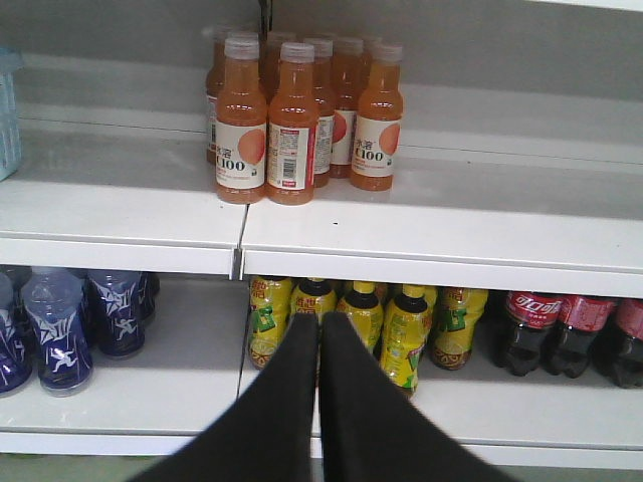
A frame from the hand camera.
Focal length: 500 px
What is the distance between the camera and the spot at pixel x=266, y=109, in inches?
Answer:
24.0 in.
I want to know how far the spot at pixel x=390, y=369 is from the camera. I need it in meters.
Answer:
0.724 m.
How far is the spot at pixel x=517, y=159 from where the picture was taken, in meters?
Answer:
0.878 m.
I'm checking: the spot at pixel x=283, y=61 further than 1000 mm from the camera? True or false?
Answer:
False.
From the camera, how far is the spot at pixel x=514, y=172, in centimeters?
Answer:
84.8 cm.
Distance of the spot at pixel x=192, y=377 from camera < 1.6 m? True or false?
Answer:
True.
